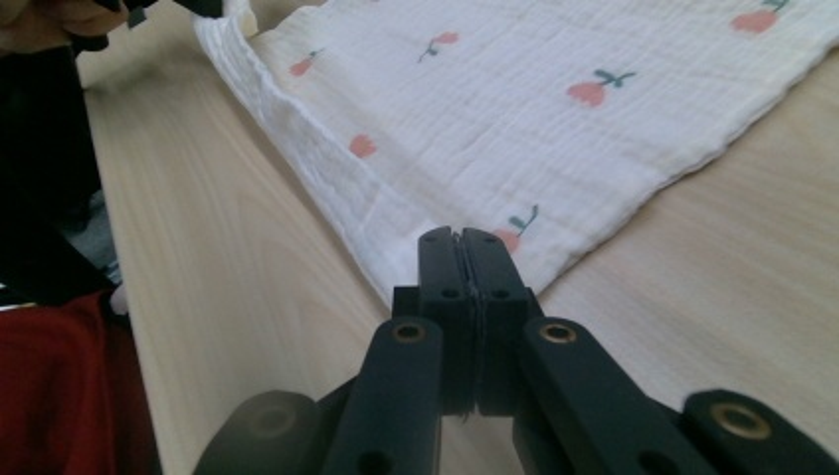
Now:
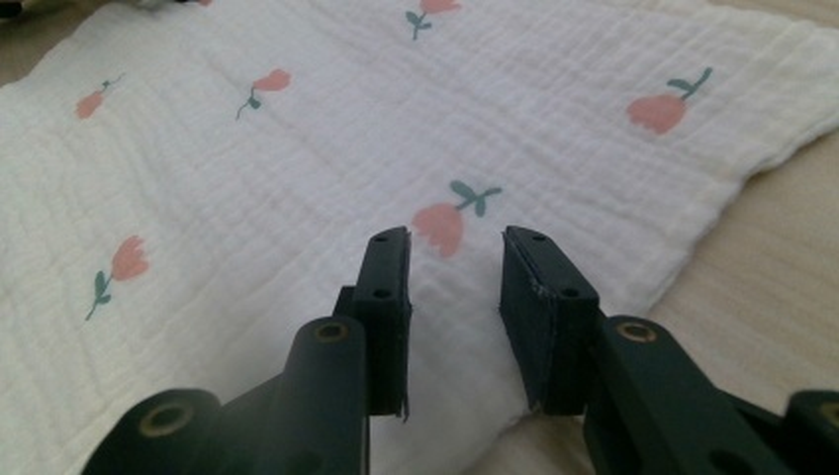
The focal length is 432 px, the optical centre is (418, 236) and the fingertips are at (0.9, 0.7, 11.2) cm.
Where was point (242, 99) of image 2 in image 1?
[421, 51]
